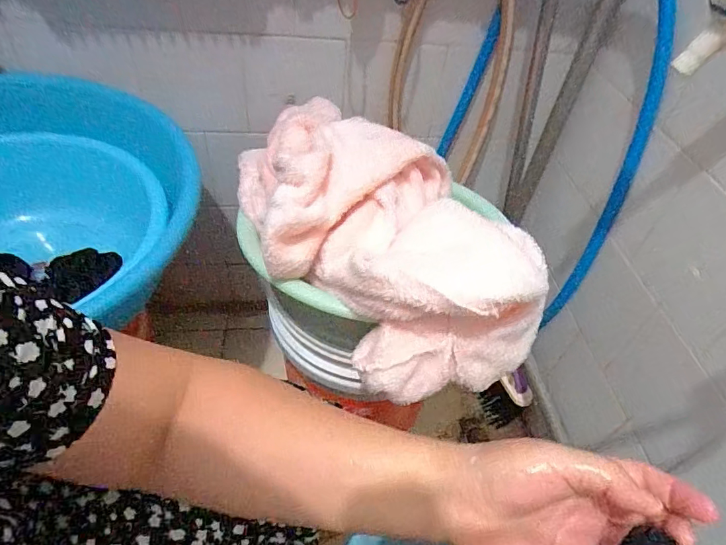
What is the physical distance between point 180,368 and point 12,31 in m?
0.648

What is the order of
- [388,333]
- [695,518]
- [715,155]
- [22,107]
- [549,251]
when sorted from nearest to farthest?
[695,518]
[388,333]
[715,155]
[22,107]
[549,251]

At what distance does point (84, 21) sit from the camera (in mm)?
624

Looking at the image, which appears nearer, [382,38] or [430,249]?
[430,249]

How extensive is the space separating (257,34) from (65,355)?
1.818 feet

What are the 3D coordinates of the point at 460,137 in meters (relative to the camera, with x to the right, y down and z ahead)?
(0.163, -0.224, 0.762)

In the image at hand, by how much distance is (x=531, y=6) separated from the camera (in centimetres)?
60.6

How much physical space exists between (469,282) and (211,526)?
0.272m

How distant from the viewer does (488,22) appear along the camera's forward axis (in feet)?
2.085

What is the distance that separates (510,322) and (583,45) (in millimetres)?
445

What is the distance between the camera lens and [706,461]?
0.495 m

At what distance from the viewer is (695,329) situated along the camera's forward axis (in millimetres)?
516

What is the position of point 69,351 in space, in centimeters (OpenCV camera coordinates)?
(-16.5, 4.4, 25.6)

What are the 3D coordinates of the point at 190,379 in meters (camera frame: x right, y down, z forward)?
(-0.116, 0.072, 0.307)

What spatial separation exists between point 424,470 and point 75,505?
25.8 cm

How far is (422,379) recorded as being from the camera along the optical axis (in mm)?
429

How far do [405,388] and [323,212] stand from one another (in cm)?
19.3

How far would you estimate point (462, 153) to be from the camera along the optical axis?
0.764m

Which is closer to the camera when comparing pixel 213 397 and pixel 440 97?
pixel 213 397

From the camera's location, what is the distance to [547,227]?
776 mm

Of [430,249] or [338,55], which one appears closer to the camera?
[430,249]

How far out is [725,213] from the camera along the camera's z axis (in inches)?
18.66

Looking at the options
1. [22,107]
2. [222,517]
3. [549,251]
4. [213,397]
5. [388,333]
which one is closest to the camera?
[213,397]
